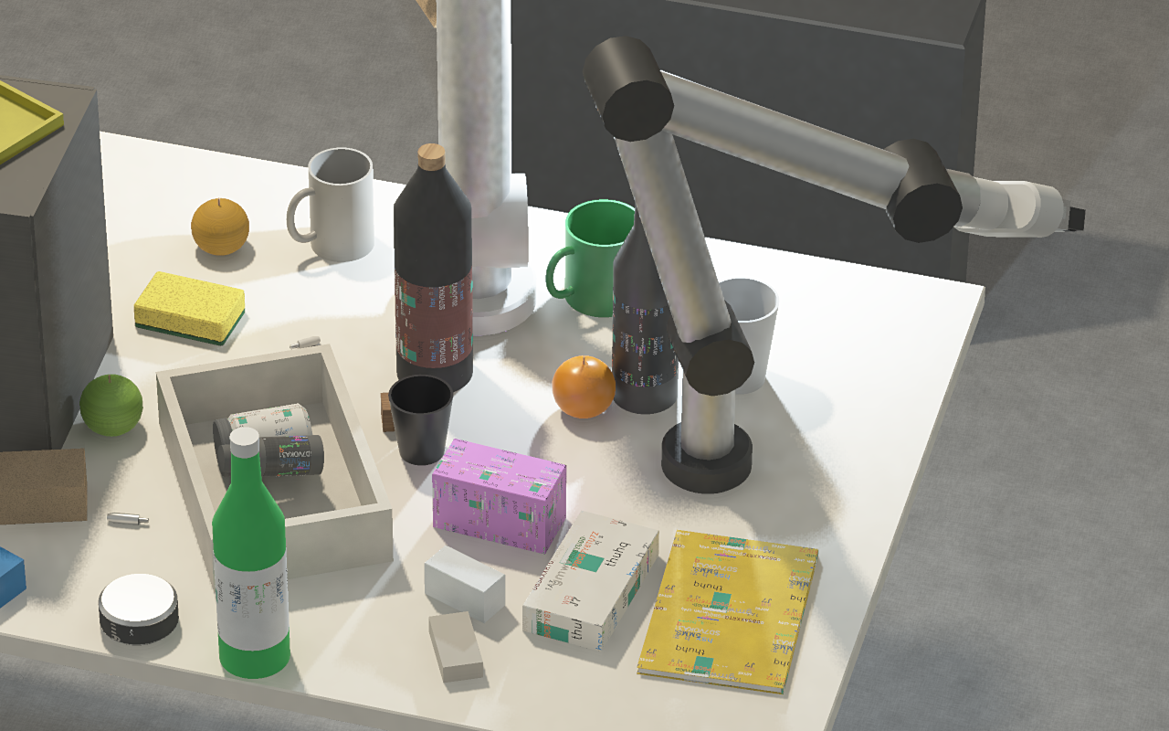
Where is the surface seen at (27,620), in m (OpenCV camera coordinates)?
(-0.599, 0.275, 5.105)

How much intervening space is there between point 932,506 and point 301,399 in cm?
141.0

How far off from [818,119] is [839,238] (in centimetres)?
20.3

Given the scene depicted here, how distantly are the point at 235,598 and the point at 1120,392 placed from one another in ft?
6.922

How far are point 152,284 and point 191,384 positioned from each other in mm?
229

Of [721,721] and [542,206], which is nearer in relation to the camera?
[721,721]

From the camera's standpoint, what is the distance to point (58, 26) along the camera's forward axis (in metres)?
7.443

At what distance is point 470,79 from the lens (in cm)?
531.9

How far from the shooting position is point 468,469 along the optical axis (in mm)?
5192

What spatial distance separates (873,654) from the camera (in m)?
6.299

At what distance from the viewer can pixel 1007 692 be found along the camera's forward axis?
6.243 metres

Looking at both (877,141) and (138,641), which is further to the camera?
(877,141)

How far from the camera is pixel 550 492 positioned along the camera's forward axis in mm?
5162

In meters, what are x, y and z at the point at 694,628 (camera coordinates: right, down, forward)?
(0.118, 0.282, 5.090)

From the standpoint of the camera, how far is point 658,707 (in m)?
5.005

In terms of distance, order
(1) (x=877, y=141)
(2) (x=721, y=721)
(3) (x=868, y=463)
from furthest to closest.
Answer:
(1) (x=877, y=141), (3) (x=868, y=463), (2) (x=721, y=721)

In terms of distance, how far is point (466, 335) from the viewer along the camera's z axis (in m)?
5.387
